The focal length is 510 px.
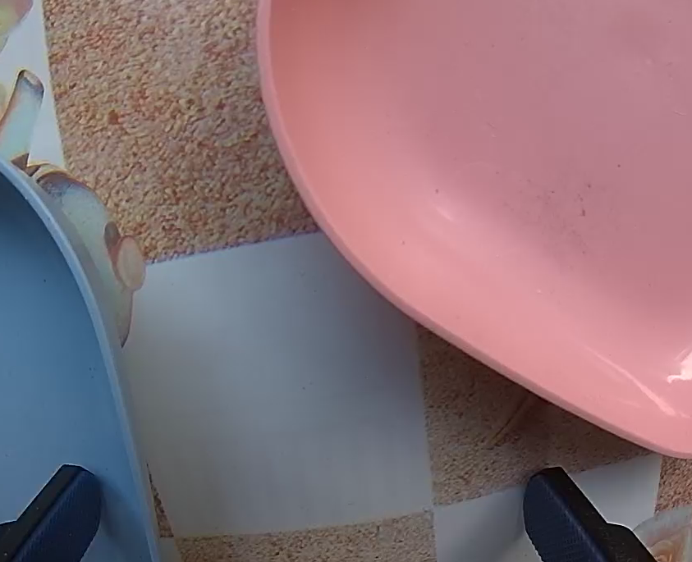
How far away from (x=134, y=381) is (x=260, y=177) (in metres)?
0.046

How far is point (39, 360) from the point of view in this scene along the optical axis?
0.093m

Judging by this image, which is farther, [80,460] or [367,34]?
[80,460]

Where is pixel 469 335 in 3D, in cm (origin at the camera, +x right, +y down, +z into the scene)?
(1.7, 0.7, 6.7)

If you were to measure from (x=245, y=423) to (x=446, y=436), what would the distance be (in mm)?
40

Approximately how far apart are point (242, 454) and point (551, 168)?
3.11 inches

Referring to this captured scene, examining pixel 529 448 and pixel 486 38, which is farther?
pixel 529 448

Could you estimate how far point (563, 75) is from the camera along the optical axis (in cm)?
7.7

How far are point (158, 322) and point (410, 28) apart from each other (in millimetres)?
68

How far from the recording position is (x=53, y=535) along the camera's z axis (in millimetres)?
76

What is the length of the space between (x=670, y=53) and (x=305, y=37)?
2.72 inches

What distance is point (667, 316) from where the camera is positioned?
85 mm

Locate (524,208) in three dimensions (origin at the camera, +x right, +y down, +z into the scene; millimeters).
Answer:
(30, -12, 81)

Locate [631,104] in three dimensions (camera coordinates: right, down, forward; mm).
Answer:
(52, -33, 78)

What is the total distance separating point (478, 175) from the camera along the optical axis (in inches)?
3.15

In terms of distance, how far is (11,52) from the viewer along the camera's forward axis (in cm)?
7.7

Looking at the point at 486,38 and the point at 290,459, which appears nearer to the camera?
the point at 486,38

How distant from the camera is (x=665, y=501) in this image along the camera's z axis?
10.2cm

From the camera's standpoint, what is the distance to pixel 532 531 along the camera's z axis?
0.316 feet

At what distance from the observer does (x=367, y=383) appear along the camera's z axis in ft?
0.305

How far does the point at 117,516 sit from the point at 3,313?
0.052m
